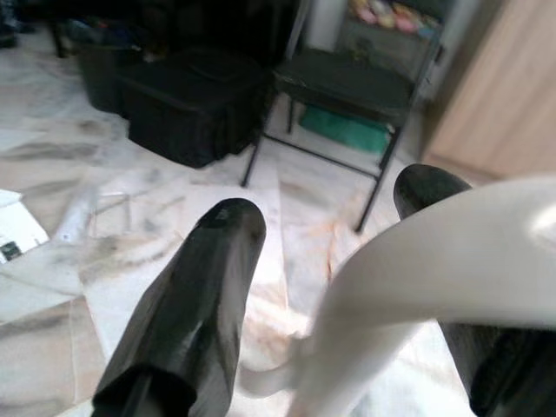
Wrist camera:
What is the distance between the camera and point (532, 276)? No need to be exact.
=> 7 cm
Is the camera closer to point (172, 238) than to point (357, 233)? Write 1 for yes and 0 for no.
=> 1
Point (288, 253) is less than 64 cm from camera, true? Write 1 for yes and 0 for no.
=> 0
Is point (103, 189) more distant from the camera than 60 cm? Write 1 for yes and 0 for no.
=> 1
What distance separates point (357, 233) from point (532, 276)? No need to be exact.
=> 113 cm
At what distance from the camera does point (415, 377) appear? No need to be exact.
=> 83 cm
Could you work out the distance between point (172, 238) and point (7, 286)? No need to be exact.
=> 38 cm
